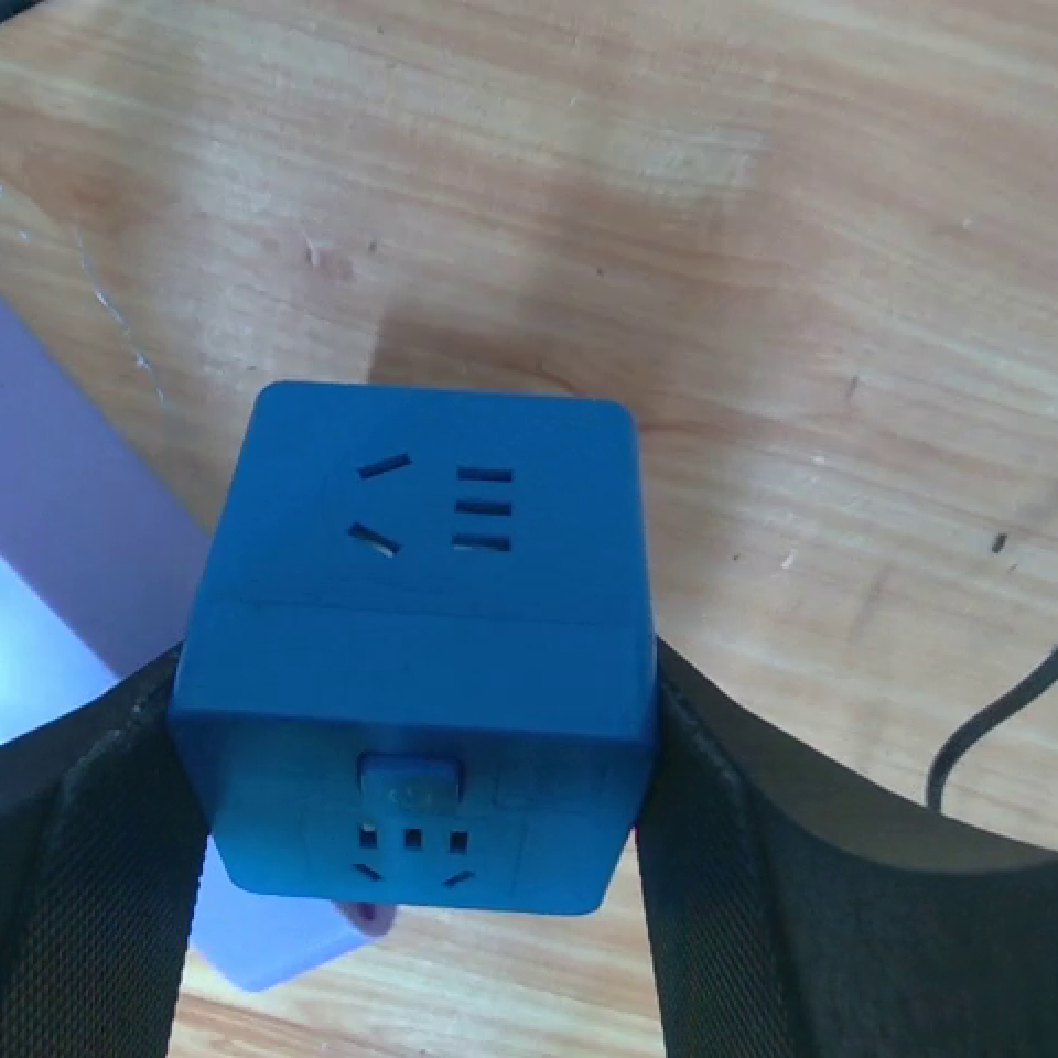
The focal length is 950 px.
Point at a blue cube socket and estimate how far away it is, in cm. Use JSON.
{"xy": [411, 715], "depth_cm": 10.9}
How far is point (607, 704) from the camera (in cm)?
11.1
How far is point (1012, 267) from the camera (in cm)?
16.1
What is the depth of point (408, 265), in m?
0.172
